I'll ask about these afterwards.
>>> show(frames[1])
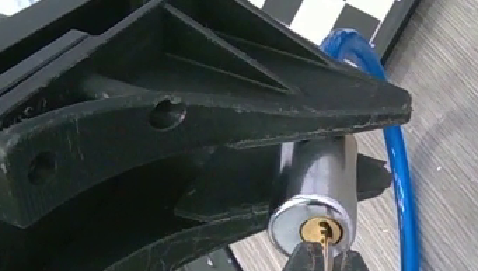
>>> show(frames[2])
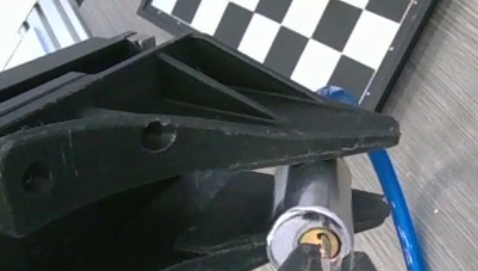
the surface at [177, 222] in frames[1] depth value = 18.5cm
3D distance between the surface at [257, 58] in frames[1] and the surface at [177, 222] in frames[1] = 5.6cm
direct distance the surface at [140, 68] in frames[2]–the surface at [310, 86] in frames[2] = 28.7cm
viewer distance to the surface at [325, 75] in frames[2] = 45.7cm
